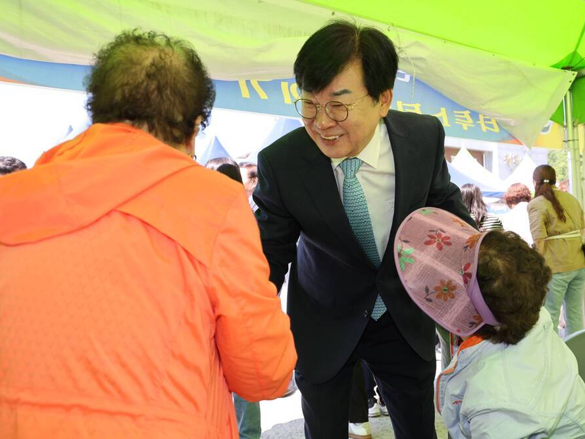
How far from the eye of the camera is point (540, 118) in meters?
3.19

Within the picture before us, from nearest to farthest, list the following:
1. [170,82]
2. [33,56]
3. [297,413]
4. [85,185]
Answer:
[85,185] → [170,82] → [33,56] → [297,413]

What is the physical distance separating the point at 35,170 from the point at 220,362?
0.34m

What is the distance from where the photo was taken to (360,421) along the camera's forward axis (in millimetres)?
2365

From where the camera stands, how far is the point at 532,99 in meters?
3.14

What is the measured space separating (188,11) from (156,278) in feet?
5.65

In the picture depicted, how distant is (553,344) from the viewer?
1062 millimetres

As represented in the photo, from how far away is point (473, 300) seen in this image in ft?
3.42

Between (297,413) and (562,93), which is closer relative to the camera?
(297,413)

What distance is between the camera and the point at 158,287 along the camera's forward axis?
590 millimetres

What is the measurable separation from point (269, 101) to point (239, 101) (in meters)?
0.17

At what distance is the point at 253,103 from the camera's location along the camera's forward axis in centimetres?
245

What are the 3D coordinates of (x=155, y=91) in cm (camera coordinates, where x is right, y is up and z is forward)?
(-18, 17, 67)

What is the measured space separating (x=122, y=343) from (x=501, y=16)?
2.92 m

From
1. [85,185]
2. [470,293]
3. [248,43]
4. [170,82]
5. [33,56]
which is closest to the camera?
[85,185]

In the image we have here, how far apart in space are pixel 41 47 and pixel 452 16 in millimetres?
2040

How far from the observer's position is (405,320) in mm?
1234

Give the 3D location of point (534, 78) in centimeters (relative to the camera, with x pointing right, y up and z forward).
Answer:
(154, 89, 312)

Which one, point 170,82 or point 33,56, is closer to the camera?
point 170,82

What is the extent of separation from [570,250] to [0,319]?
364 centimetres

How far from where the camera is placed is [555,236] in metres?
3.44

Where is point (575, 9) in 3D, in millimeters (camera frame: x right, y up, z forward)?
(1695, 1257, 2937)

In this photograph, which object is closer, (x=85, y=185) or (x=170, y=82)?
(x=85, y=185)
